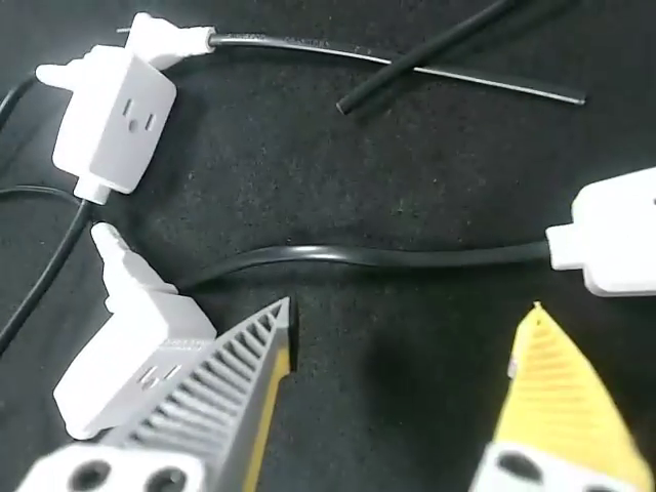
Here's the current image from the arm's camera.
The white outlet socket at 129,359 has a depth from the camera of 6in.
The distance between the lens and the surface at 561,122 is 6in.
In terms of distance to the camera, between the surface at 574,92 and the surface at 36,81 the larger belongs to the surface at 36,81.
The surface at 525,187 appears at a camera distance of 6in.
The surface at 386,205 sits 6in from the camera.
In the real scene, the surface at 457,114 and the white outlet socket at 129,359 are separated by 5in, point to point.
